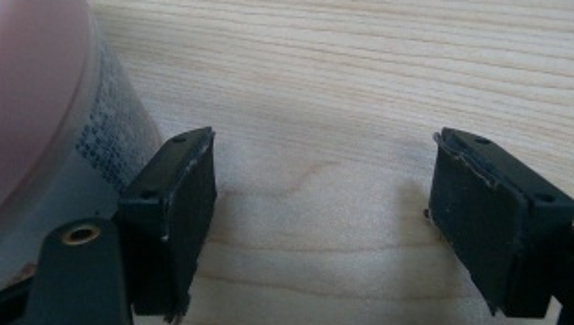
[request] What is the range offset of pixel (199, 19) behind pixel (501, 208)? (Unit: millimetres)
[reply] 70
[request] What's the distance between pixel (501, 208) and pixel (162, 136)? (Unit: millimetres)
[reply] 89
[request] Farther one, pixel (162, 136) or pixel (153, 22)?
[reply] pixel (153, 22)
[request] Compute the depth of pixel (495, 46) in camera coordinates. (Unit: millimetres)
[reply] 134
